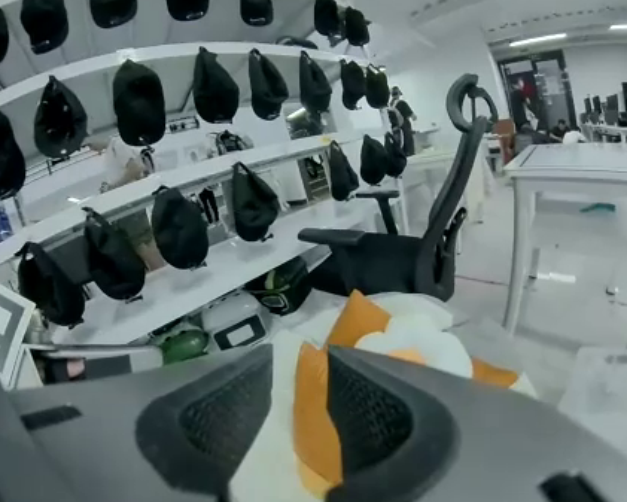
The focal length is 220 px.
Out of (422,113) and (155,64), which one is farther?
(422,113)

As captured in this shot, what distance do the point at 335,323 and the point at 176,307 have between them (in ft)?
1.729

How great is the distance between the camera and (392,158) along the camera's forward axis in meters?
1.248

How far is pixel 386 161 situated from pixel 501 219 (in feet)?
5.884

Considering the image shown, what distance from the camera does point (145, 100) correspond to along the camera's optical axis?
17.18 inches

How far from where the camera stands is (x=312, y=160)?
1.694m

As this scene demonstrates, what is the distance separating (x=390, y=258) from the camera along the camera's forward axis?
97.5 centimetres

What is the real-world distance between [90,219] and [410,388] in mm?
711

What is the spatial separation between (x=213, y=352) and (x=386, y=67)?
5.691m

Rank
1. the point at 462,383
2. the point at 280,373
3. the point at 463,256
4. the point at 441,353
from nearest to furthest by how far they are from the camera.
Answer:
the point at 462,383, the point at 441,353, the point at 280,373, the point at 463,256

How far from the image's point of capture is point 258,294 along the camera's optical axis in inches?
48.89

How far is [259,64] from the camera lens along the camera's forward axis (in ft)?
2.122

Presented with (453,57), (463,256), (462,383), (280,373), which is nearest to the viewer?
(462,383)

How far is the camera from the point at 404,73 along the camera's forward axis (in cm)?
377.2

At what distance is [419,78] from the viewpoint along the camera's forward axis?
11.984ft

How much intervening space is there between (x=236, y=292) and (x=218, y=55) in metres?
1.059

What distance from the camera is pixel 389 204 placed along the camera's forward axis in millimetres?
1171

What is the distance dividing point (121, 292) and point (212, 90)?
2.151 feet

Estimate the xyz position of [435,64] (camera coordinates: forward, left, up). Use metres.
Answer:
(3.322, -2.469, 3.589)

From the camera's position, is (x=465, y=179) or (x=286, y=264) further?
(x=286, y=264)

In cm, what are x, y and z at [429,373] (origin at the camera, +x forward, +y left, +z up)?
(7.6, -4.4, -4.6)

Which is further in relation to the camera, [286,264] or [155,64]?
[286,264]

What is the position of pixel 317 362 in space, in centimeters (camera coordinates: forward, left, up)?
(52.3, -1.3, -27.3)
